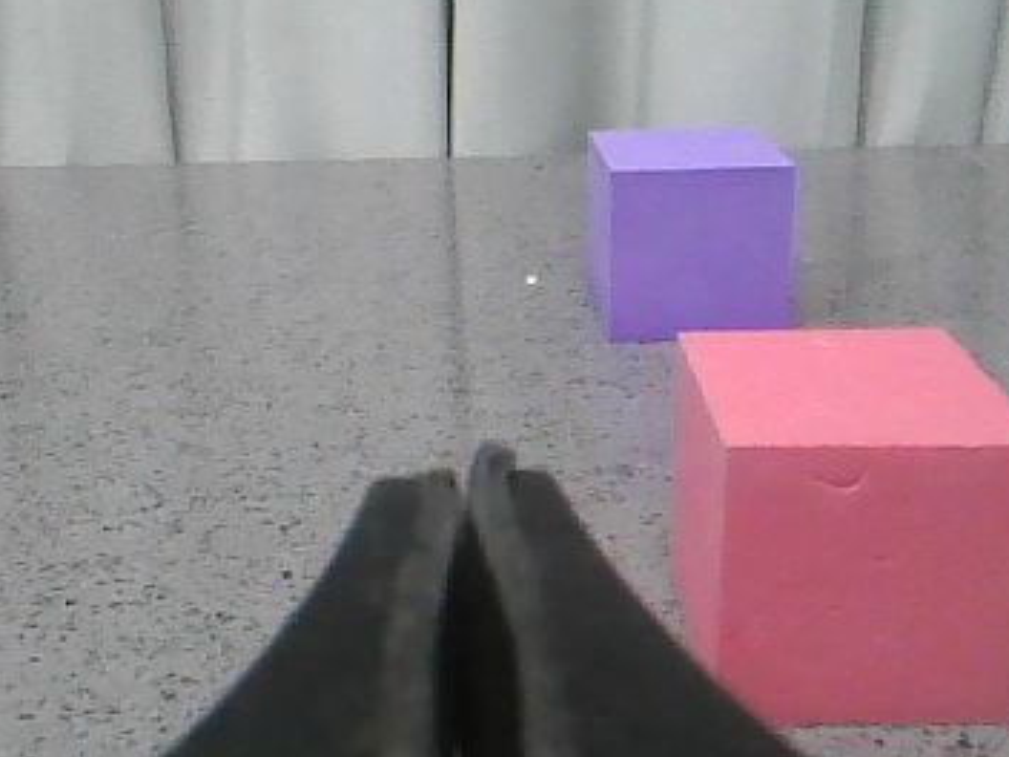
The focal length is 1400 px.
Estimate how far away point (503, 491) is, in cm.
11.3
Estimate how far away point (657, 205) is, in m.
0.459
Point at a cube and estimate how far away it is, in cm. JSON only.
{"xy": [861, 477], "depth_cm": 26.0}
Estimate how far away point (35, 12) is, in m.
0.723
